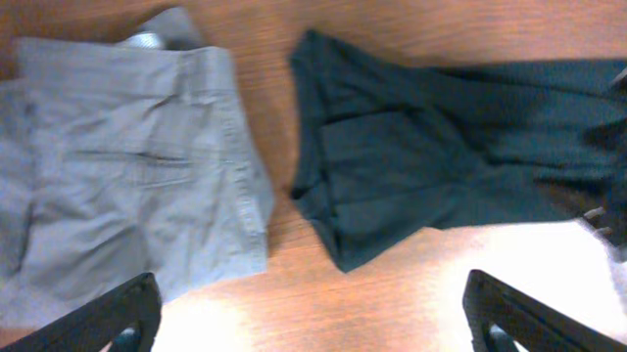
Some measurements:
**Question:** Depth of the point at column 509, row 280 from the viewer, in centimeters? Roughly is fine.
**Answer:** ~35 cm

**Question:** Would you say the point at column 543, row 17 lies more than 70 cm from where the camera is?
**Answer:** no

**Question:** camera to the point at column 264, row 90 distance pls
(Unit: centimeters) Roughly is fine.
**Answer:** ~33 cm

